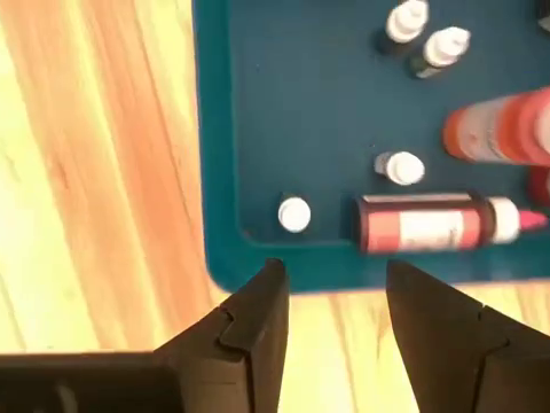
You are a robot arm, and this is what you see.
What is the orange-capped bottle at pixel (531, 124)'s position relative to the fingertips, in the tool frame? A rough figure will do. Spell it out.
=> Nine centimetres to the right, three centimetres up and seven centimetres forward.
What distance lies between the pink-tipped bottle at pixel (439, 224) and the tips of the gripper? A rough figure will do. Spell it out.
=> Twelve centimetres.
